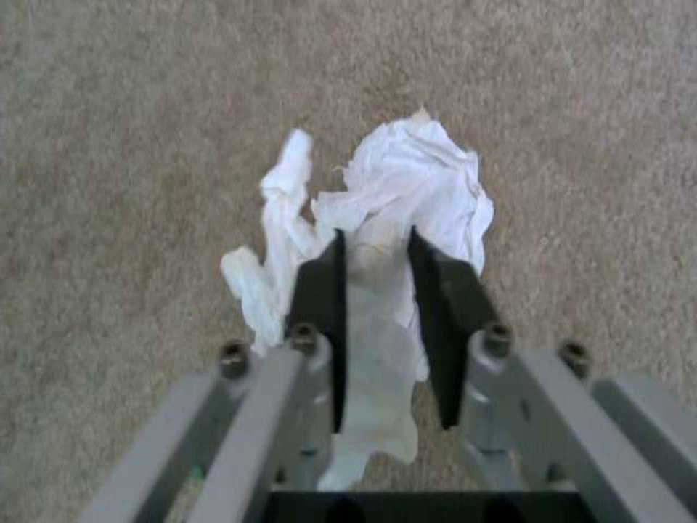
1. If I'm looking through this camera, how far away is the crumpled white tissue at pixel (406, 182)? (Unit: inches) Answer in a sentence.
The crumpled white tissue at pixel (406, 182) has a depth from the camera of 5.4 inches.
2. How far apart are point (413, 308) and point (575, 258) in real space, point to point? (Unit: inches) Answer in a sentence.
Going straight from point (413, 308) to point (575, 258) covers 2.8 inches.
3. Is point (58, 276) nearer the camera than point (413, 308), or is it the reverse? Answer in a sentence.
Between point (413, 308) and point (58, 276), the nearer to the camera turns out to be point (413, 308).
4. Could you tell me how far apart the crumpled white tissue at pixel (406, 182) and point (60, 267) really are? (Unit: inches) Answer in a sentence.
The distance from the crumpled white tissue at pixel (406, 182) to point (60, 267) is 6.2 inches.
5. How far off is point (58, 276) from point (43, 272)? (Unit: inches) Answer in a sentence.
The estimated distance from point (58, 276) to point (43, 272) is 0.3 inches.
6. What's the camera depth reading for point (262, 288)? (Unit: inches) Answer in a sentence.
The z-distance from the camera to point (262, 288) is 5.5 inches.
